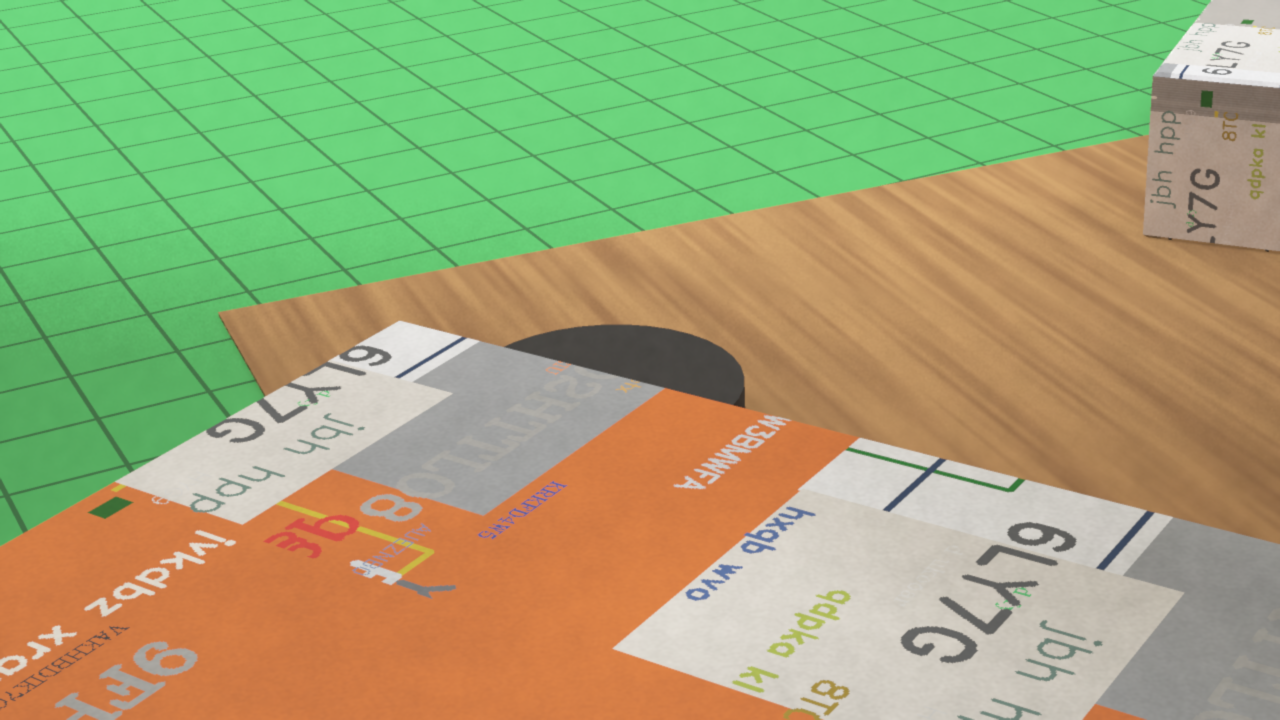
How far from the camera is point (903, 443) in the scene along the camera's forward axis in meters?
0.379

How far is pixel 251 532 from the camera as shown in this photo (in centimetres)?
29.1

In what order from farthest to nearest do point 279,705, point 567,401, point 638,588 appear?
point 567,401 > point 638,588 > point 279,705

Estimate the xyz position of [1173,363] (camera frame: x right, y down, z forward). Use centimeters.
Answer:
(10.1, 0.1, 40.3)

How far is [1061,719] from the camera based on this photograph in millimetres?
243

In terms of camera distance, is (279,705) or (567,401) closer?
(279,705)

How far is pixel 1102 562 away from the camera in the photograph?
274 mm

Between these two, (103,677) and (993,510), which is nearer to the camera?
(103,677)

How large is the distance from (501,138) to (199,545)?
265mm

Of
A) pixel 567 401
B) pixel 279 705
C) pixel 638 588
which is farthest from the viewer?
pixel 567 401

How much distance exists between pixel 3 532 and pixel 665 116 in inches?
9.29

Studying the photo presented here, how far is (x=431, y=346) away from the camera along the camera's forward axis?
0.343 m

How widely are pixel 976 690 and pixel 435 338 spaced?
0.420 feet

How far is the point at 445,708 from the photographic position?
9.86 inches

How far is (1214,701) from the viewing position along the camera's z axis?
245mm

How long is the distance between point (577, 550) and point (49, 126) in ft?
1.082

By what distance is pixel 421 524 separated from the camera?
291 millimetres

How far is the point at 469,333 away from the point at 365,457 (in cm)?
12.3

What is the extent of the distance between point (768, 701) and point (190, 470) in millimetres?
102

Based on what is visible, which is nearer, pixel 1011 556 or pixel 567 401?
pixel 1011 556

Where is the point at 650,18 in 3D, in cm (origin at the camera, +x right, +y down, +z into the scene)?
(0.3, -10.1, 63.1)

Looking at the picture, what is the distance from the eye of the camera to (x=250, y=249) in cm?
47.9

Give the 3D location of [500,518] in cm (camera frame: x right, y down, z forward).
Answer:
(-1.9, 2.2, 29.1)
